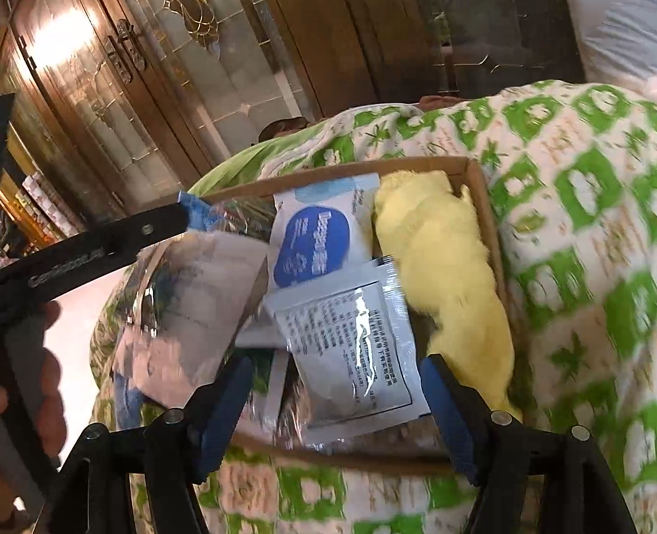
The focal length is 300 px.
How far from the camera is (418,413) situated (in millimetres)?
128

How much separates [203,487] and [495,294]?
0.23 metres

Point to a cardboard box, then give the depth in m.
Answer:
(478, 197), 0.171 m

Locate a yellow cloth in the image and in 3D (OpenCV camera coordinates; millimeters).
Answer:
(444, 260), at (54, -4, 130)

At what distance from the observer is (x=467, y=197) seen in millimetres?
166

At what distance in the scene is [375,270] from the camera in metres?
0.15

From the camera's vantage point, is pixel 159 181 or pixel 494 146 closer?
pixel 494 146

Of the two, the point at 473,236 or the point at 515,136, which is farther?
the point at 515,136

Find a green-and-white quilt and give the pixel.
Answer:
[604,260]

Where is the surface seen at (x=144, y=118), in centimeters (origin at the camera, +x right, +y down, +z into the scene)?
(-82.8, -68.5, 103.9)

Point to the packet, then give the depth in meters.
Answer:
(184, 308), 0.190 meters

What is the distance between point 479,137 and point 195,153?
4.177ft

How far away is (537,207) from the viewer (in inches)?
5.63

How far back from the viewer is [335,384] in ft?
0.47

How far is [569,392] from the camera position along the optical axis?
4.10 inches

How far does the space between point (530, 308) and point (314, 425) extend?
13.6 cm

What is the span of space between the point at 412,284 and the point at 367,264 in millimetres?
30

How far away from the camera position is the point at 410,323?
14.2 cm

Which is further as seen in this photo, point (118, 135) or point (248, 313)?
point (118, 135)

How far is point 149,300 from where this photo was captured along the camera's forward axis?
18.8 cm

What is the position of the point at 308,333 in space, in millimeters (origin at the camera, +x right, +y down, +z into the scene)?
(-10, 34, 151)

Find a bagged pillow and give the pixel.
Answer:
(643,23)

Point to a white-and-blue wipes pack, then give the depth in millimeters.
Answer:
(319, 237), 185 millimeters
